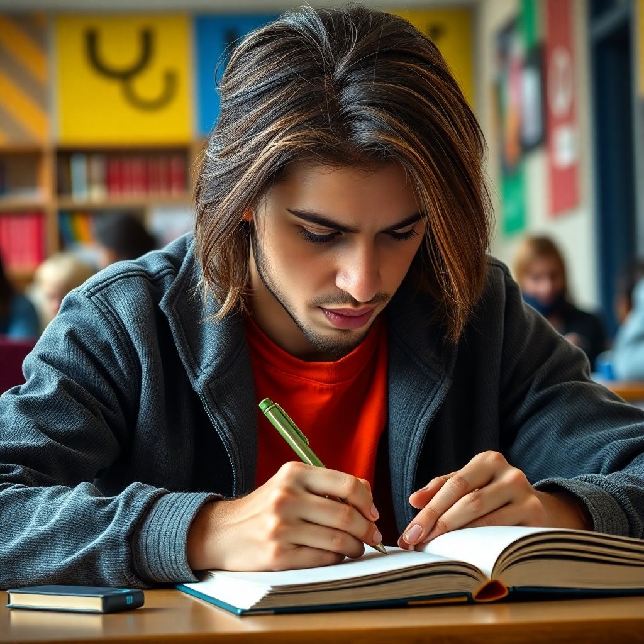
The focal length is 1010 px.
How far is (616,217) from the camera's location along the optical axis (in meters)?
4.96

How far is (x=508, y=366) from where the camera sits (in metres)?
1.37

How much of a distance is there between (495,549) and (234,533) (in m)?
0.24

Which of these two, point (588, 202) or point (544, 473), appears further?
point (588, 202)

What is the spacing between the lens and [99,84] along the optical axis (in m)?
6.87

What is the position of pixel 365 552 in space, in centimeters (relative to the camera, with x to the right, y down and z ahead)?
(4, 22, 97)

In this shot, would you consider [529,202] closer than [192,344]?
No

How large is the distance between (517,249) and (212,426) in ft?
12.0

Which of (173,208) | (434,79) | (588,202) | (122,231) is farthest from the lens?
(173,208)

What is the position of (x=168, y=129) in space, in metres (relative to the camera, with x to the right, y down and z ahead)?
(-1.04, -1.30, 6.85)

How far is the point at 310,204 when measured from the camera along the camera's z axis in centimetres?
115

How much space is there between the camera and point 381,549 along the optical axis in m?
0.97

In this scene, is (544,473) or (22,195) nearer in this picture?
(544,473)

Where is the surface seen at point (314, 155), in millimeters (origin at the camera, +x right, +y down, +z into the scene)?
(-9, -192, 1162)

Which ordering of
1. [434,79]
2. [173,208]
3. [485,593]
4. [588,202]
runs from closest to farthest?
1. [485,593]
2. [434,79]
3. [588,202]
4. [173,208]

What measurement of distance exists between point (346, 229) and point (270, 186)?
12 centimetres

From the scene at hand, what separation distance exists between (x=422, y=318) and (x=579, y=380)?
23 cm

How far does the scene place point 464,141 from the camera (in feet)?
4.05

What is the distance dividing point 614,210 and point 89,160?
362 cm

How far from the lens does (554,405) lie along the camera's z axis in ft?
4.33

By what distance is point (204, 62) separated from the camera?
6879 millimetres

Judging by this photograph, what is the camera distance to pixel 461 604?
82 centimetres

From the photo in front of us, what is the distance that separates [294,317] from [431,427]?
0.24 meters
